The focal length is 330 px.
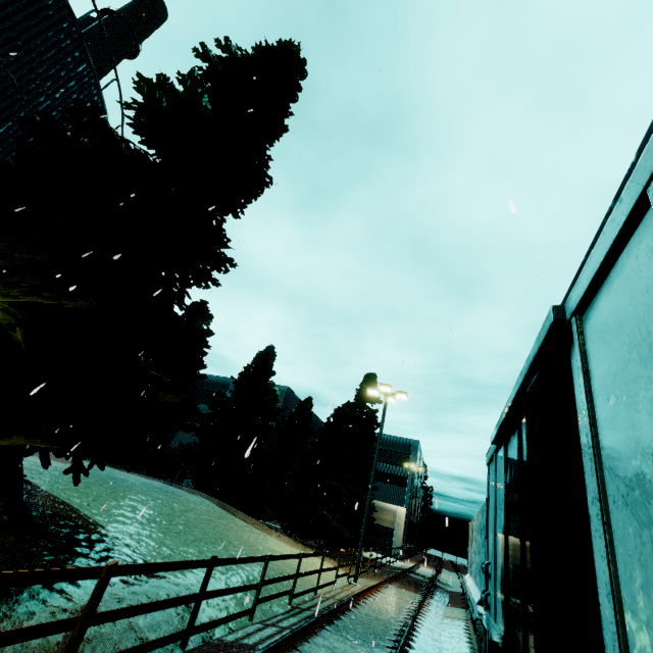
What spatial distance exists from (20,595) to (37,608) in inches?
15.7

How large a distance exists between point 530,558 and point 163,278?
987cm

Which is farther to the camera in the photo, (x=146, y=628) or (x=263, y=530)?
(x=263, y=530)

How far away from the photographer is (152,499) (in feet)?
47.0

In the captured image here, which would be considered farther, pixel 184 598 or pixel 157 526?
pixel 157 526

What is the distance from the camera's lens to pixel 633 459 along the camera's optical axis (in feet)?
6.16

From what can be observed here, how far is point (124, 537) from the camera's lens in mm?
8711

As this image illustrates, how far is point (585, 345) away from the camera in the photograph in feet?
8.80

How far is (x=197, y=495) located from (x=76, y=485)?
17317 mm

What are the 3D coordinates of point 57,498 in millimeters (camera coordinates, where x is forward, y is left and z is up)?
(9430, 7765, -4965)

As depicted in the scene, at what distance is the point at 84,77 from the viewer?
11.1 metres

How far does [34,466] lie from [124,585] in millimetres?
8210

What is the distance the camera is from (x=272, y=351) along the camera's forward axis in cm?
3422

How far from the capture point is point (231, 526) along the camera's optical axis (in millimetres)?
16047

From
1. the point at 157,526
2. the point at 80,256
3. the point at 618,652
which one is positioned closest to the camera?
the point at 618,652

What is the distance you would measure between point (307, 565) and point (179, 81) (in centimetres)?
1873

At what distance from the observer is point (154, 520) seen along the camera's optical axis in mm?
11359

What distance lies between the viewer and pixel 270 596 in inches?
354

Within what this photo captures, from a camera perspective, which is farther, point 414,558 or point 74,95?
point 414,558

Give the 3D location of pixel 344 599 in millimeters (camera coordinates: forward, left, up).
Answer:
(12094, -661, -10110)

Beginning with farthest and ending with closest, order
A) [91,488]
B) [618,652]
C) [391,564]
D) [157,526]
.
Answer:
[391,564] > [91,488] > [157,526] > [618,652]

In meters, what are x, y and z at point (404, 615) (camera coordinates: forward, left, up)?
(12.34, -2.95, -10.94)

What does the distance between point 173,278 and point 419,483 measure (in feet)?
209
